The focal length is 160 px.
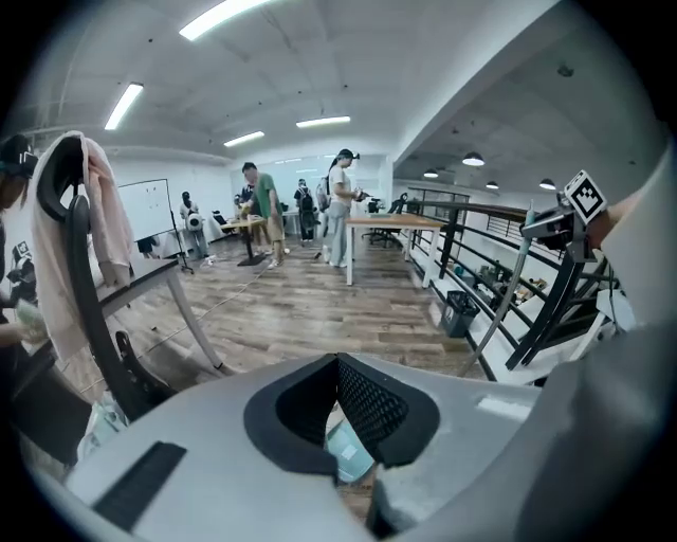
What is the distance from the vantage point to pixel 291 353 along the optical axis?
1026 mm

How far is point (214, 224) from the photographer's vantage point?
438.7 cm

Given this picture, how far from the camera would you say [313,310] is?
1457mm

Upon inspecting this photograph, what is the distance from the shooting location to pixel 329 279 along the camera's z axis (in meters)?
2.001

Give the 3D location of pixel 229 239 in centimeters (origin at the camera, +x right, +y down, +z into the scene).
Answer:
(-358.8, -112.9, 476.1)

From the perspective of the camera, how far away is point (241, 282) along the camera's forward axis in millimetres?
2004

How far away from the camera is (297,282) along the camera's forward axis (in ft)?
6.477

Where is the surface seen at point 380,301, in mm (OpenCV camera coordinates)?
(448, 282, 1563)

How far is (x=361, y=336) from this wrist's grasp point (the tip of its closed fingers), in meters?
1.153

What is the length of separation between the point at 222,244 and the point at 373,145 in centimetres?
529.4

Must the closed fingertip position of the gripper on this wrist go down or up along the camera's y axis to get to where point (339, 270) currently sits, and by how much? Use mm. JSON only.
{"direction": "up", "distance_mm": 93}

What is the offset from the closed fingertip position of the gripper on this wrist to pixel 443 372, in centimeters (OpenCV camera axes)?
(68.5, 58.2, 70.7)

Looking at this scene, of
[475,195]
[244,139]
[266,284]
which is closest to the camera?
[266,284]

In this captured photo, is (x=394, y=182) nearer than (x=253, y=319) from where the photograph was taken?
No

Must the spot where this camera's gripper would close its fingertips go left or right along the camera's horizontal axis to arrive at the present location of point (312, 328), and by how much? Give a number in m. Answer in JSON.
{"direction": "left", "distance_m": 0.195}

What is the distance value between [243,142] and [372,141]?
411.4 centimetres

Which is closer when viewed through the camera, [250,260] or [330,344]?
[330,344]

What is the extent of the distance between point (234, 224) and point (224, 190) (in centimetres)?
383.6

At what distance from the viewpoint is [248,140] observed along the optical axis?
3926mm

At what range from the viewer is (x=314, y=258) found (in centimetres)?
273.9

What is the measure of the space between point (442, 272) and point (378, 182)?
12.398 ft

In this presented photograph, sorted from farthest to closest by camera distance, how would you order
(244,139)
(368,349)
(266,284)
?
1. (244,139)
2. (266,284)
3. (368,349)

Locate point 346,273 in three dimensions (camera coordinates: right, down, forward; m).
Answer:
(0.146, 0.006, 2.168)

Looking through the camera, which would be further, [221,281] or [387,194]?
[387,194]

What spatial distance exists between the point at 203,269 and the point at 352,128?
5046 mm

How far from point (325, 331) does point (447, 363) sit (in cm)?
92.0

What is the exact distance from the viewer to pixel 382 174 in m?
4.266
